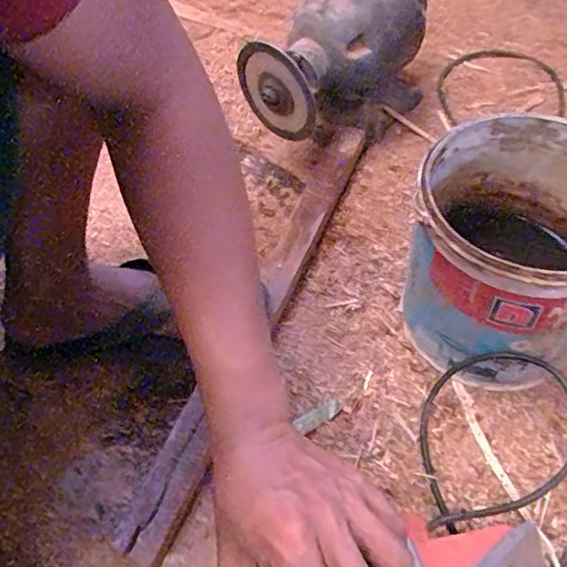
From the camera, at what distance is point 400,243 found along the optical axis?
0.653 m

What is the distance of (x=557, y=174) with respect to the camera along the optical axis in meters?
0.527

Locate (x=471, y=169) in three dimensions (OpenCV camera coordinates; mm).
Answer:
(187, -113, 539)

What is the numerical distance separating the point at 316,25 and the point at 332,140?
0.461 ft

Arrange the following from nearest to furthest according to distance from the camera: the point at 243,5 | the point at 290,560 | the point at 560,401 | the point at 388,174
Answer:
1. the point at 290,560
2. the point at 560,401
3. the point at 388,174
4. the point at 243,5

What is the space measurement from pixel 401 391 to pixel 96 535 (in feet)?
0.977

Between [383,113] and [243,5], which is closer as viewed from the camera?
[383,113]

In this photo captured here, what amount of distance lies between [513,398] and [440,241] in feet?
0.678

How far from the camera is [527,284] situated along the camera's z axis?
392mm

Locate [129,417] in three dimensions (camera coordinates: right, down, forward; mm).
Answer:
(-148, 129, 545)

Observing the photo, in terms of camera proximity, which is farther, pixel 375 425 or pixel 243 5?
pixel 243 5

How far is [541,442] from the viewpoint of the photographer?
0.507 metres

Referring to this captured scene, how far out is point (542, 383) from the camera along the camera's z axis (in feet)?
1.749

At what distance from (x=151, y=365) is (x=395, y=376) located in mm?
243

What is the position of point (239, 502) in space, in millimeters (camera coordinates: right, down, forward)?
(-24, 122, 315)

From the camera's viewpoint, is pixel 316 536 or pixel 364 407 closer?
pixel 316 536

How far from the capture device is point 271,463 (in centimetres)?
33.0

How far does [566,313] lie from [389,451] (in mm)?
196

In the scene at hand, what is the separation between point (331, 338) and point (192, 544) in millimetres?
235

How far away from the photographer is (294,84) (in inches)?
23.89

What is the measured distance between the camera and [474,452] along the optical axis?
0.499 metres

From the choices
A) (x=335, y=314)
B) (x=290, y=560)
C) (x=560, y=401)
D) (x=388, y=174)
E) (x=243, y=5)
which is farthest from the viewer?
(x=243, y=5)

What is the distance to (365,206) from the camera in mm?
692
